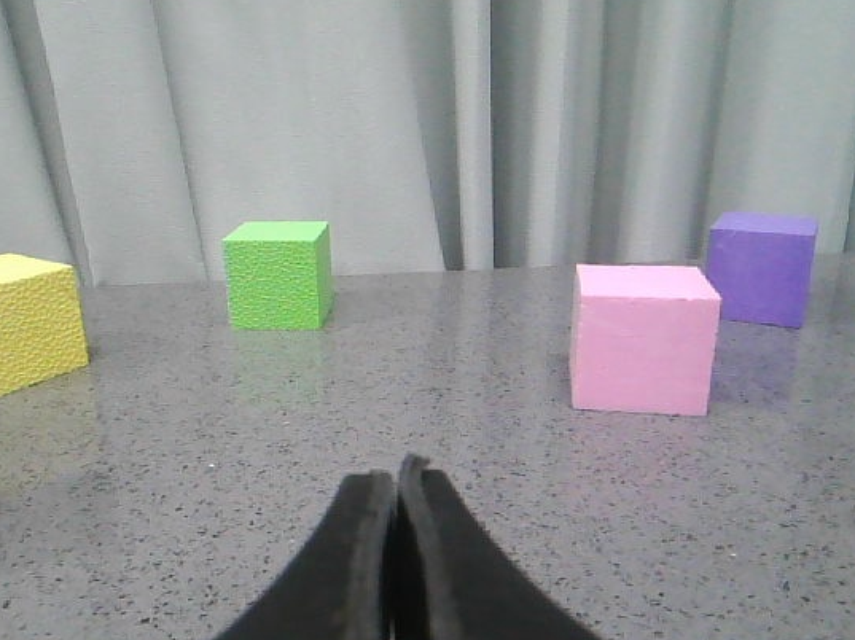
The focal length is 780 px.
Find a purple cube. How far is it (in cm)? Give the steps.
Position in the image: (761, 253)
Opposite edges: (752, 322), (765, 214)
Span in the image = √((765 − 752)² + (322 − 214)²) = 109 px
Physical span ≈ 7.4 cm
Depth = focal length × physical span / span in the image = 780 × 7.4 / 109 = 53.0 cm
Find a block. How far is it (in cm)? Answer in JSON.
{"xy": [0, 322], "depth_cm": 41.0}
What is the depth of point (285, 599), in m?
0.080
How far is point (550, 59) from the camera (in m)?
0.625
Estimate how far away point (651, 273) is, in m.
0.399
